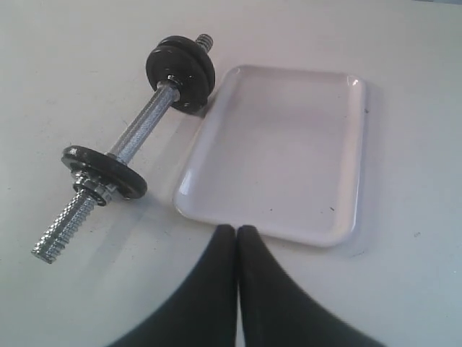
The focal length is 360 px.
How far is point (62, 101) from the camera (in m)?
0.564
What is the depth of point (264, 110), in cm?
50.7
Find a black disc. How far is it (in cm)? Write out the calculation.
Location: (77, 158)
Edges: (63, 149), (145, 191)
Span in the image = √((145 − 63)² + (191 − 149)²) = 92 px
Physical span ≈ 9.3 cm
Distance from the camera = focal length × physical span / span in the image = 360 × 9.3 / 92 = 36.4 cm
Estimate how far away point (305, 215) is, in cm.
39.4
